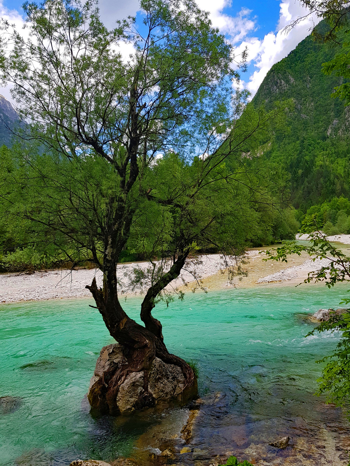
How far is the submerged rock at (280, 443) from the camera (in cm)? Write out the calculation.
Endpoints: (271, 445), (289, 437)
Real size ≈ 31.7 cm
Size in pixels = √((289 − 271)² + (445 − 437)²) = 20 px
Focal length ≈ 310 px
Depth = focal length × real size / size in pixels = 310 × 31.7 / 20 = 491.4 cm
